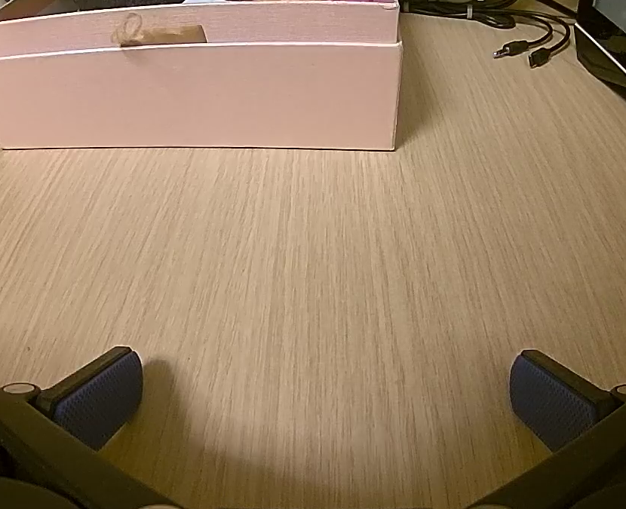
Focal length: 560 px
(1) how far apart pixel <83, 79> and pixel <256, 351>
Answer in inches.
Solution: approx 6.6 inches
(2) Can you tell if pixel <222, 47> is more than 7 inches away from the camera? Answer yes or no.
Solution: Yes
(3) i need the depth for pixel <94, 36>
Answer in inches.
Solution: Around 9.1 inches.
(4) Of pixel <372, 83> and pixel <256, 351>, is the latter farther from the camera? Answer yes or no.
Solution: No
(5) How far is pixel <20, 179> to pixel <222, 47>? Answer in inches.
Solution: It's about 4.1 inches.
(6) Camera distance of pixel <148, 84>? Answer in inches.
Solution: Roughly 9.5 inches.
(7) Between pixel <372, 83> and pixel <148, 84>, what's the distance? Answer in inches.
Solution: Straight line: 4.0 inches.
